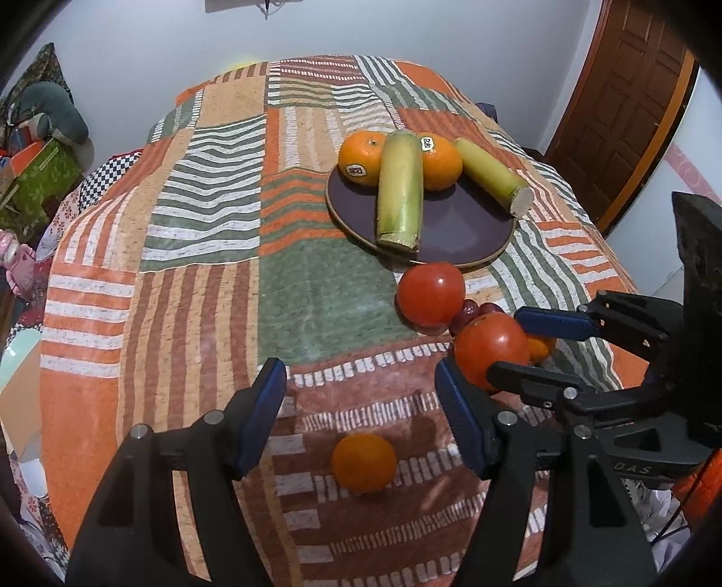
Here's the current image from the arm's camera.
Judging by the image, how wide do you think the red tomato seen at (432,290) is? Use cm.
Approximately 4.6 cm.
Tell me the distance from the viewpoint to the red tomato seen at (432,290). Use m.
Approximately 0.169 m.
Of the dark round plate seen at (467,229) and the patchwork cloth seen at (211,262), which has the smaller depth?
The patchwork cloth.
